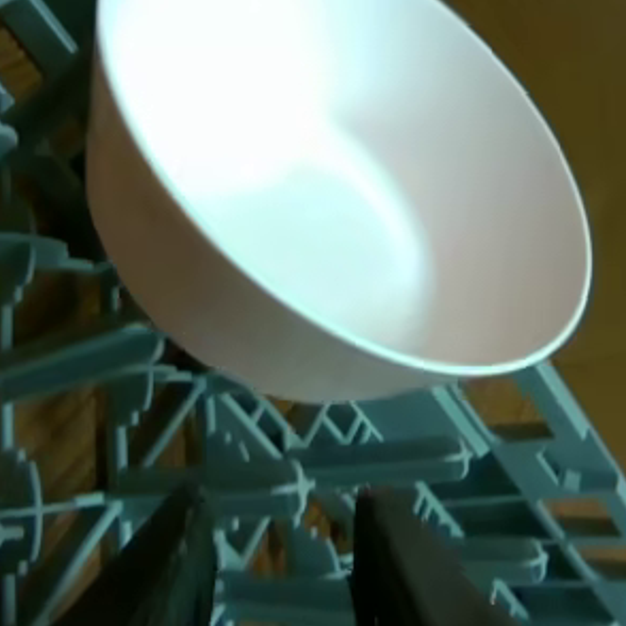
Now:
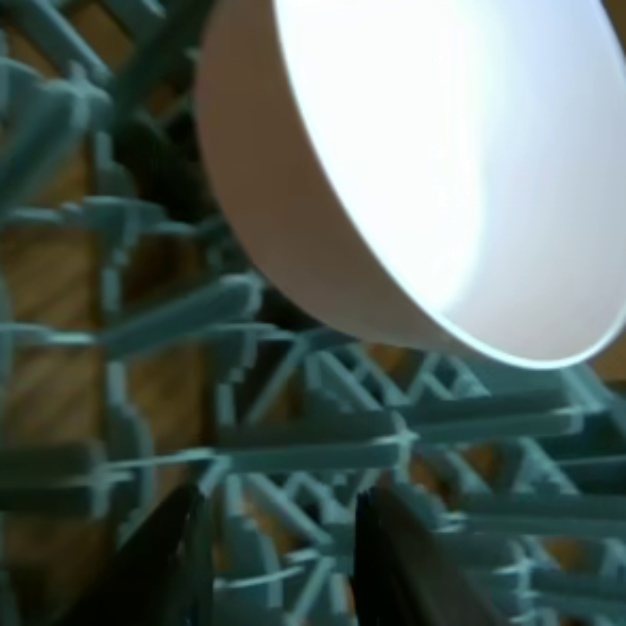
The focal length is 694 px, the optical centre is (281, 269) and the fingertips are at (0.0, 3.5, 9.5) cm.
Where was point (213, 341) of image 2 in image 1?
[115, 383]
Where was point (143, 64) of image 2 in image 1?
[52, 98]
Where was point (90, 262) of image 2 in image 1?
out of view
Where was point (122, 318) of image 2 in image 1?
[18, 357]
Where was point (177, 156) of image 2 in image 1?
[82, 191]
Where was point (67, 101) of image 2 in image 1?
out of view
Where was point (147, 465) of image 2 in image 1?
[37, 514]
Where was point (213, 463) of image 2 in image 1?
[107, 509]
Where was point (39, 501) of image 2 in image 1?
out of view
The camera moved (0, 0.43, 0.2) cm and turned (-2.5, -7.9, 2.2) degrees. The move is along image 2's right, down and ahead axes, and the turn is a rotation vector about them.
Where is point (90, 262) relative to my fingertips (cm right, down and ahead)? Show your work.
Match in image 1: out of view, so can't triangulate
Depth ≈ 21.3 cm
Right of the camera = (x - centre x) * depth / focal length = (90 - 281) * 21.3 / 694 = -5.9 cm
Down from the camera = (y - centre y) * depth / focal length = (262 - 269) * 21.3 / 694 = -0.2 cm
Offset = (right, down, depth) - fingertips = (-5.9, -0.2, 21.3) - (0.0, 3.5, 9.5) = (-5.9, -3.7, 11.8) cm
Between the fingers? no
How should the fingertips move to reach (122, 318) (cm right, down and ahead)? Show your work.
Match in image 1: (18, 357)
Lens distortion: small, but the point shifts too little to triangulate reliably
Depth ≈ 20.3 cm
Right of the camera = (x - centre x) * depth / focal length = (122 - 281) * 20.3 / 694 = -4.7 cm
Down from the camera = (y - centre y) * depth / focal length = (318 - 269) * 20.3 / 694 = 1.4 cm
Offset = (right, down, depth) - fingertips = (-4.7, 1.4, 20.3) - (0.0, 3.5, 9.5) = (-4.7, -2.1, 10.8) cm
Between the fingers? no
